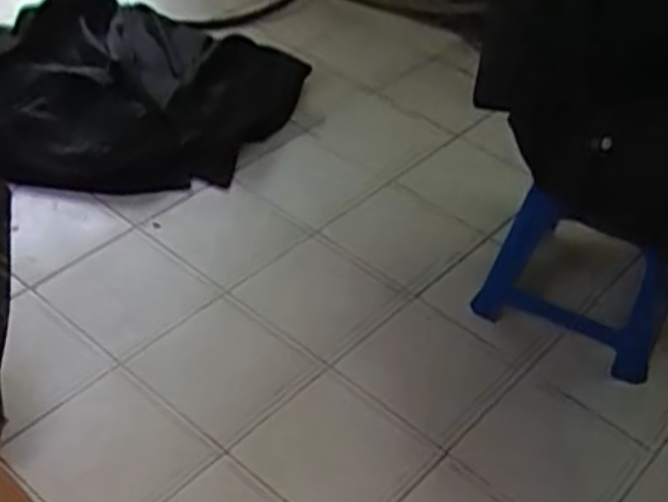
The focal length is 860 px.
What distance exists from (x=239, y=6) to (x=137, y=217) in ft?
2.560

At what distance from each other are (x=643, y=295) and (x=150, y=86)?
96.4 cm

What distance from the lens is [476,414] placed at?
1.153 meters

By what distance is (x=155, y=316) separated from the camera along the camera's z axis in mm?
1216

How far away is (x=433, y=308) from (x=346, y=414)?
275mm

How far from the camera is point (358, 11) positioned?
7.200 feet

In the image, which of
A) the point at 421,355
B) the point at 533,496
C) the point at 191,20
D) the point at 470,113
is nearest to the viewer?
the point at 533,496

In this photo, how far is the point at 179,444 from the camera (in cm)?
106.9

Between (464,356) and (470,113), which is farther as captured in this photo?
(470,113)

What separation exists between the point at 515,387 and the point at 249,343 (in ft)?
1.219

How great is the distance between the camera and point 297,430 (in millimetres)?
1093

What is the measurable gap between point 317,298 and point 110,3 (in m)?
0.925

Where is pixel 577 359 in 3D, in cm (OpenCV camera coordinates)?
(35.0, 15.7, 124.2)

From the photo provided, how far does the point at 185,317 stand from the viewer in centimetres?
121.4

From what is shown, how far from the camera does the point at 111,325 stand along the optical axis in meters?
1.201

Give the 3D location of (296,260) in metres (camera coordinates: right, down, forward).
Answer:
(-0.058, 0.016, 1.335)

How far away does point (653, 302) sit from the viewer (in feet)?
4.142

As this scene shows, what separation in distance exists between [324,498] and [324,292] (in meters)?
0.383

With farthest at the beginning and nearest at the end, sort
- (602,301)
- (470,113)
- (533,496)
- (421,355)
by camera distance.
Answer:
(470,113)
(602,301)
(421,355)
(533,496)

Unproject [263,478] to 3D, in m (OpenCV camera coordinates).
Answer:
(-0.087, 0.279, 1.038)

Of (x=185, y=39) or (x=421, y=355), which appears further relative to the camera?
(x=185, y=39)

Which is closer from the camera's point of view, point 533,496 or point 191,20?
point 533,496

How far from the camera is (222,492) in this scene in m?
1.022
